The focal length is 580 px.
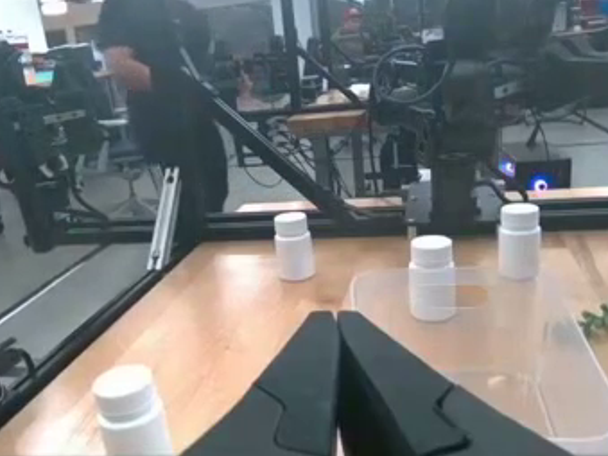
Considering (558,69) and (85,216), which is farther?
(85,216)

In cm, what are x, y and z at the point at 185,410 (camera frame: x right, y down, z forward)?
(-8.9, 13.6, 42.2)

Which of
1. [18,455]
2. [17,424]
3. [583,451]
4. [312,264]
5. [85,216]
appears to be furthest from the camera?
[85,216]

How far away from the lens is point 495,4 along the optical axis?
1.943 feet

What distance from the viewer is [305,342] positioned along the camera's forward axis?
87mm

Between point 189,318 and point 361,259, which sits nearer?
point 189,318

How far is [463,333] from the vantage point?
0.437 metres

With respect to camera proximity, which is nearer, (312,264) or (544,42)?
(544,42)

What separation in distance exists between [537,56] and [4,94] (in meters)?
2.835

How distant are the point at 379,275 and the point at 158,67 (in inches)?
18.71

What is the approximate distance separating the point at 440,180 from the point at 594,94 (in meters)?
0.224

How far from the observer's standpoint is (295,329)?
0.533 metres

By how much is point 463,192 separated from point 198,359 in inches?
15.80

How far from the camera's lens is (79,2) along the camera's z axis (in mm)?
4136

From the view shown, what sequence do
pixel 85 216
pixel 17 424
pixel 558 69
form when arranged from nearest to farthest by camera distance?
pixel 17 424 → pixel 558 69 → pixel 85 216

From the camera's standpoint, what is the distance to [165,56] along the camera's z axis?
74.7 centimetres

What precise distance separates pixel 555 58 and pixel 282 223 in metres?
0.310

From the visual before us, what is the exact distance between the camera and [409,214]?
756mm

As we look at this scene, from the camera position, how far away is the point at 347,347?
86 mm

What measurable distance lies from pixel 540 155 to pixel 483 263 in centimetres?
284.4

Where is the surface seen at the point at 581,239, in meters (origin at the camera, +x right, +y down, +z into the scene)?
(0.326, 0.014, 0.682)

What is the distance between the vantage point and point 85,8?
13.633ft

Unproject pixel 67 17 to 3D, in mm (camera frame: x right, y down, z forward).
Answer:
(-1716, -1524, 4132)
